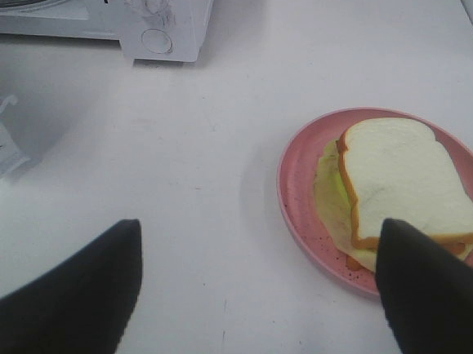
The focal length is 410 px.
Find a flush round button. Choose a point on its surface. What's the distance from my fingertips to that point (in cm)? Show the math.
Where the fingertips would meet: at (261, 248), depth ≈ 12.0 cm
Flush round button: at (157, 40), depth ≈ 49.3 cm
Ahead = object depth - fingertip depth = 49.3 - 12.0 = 37.3 cm
Right of the fingertips ≈ -12.5 cm
Down from the fingertips ≈ -15.5 cm
Distance = sqrt(ahead^2 + right^2 + down^2) = sqrt(37.3^2 + (-12.5)^2 + (-15.5)^2) = 42.3 cm
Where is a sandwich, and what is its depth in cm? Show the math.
Pixel: (387, 168)
Edge pixels: (328, 231), (455, 168)
Span in pixels = sqrt((455 - 328)^2 + (231 - 168)^2) = 142 px
Actual span ≈ 12.7 cm
Depth = focal length * actual span / span in pixels = 410 * 12.7 / 142 = 36.7 cm
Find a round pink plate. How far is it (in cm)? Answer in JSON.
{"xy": [296, 170], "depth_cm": 42.1}
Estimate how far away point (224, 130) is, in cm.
46.7
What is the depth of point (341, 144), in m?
0.39
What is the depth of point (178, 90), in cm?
50.7
